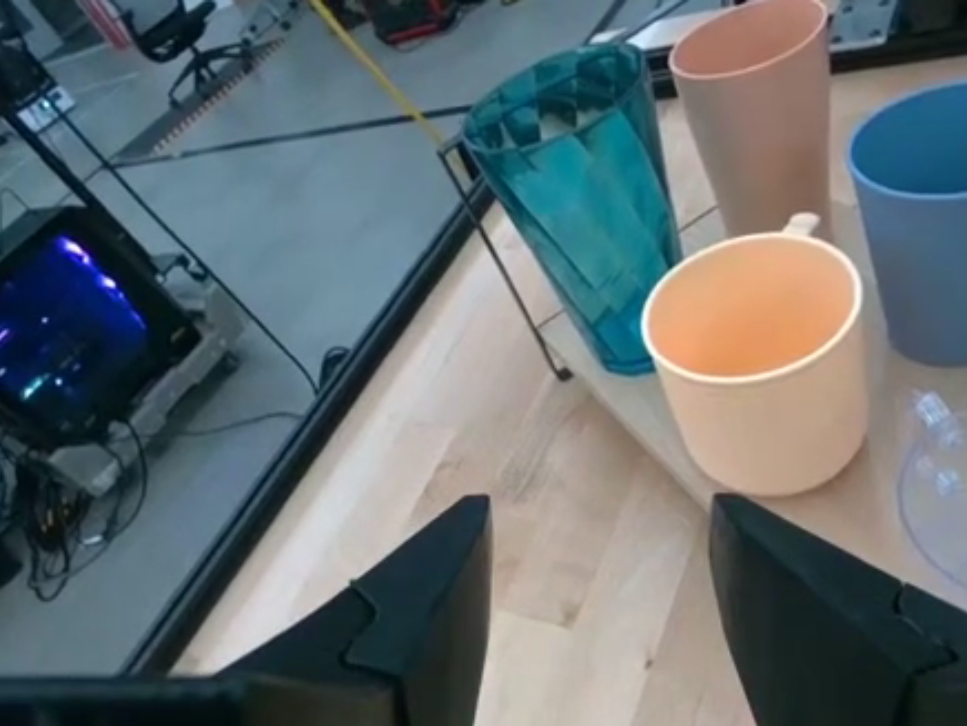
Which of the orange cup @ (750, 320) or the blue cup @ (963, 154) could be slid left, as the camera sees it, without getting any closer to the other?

the orange cup

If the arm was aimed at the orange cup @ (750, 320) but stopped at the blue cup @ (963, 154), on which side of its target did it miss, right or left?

right

